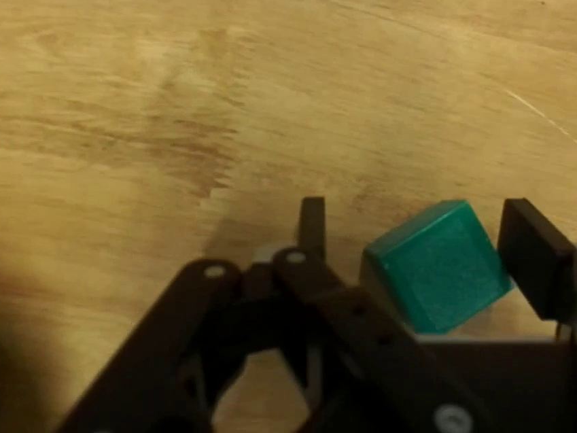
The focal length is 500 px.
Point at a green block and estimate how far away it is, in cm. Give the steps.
Position in the image: (447, 273)
Edge pixels: (390, 298), (489, 239)
Apparent size = sqrt((489 - 390)^2 + (298 - 239)^2) = 115 px
Physical size ≈ 3.7 cm
Distance from the camera = focal length * physical size / apparent size = 500 * 3.7 / 115 = 16.1 cm
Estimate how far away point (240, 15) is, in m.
0.19
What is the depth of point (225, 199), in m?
0.18
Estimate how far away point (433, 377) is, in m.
0.07
